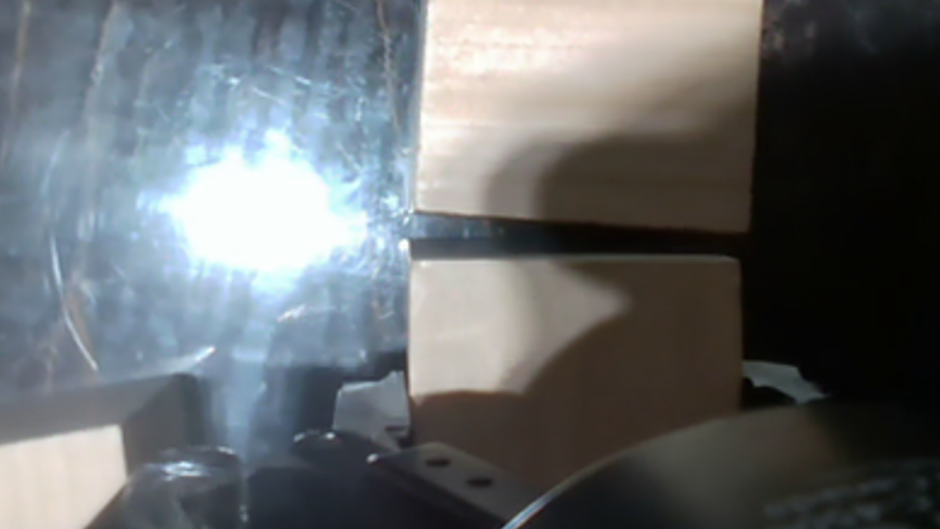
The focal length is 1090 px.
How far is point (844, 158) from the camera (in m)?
0.253
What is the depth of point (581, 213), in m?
0.198
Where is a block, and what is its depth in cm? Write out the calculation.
Location: (593, 3)
Opposite edges: (423, 53), (758, 73)
Span in pixels = √((758 - 423)² + (73 - 53)²) = 336 px
True span ≈ 6.1 cm
Distance = focal length × true span / span in pixels = 1090 × 6.1 / 336 = 19.8 cm
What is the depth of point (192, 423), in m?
0.250
